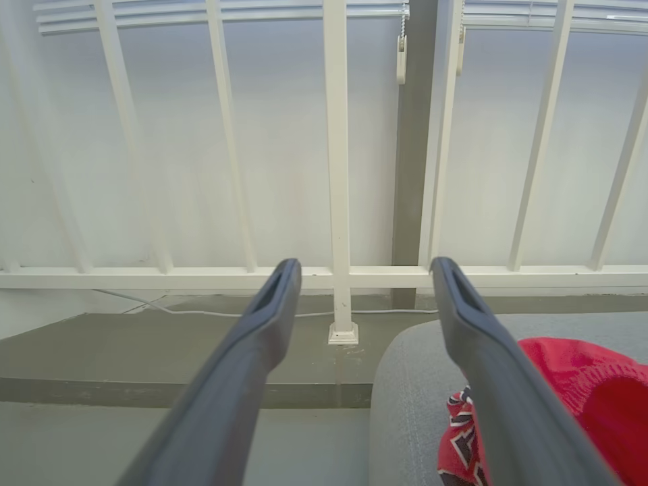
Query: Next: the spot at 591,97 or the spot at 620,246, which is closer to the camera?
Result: The spot at 591,97
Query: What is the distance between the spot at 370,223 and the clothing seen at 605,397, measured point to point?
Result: 820 mm
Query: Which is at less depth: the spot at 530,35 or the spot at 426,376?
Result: The spot at 426,376
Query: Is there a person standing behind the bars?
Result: No, nobody is visible behind the bars.
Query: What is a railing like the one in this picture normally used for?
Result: It is normally used as a barrier to keep people from falling over an edge.
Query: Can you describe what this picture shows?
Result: Two dark gripper fingers reach toward a white railing in front of a pale wall or window area, with red fabric lying on a grey padded surface at the lower right.
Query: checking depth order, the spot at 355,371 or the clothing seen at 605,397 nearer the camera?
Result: The clothing seen at 605,397
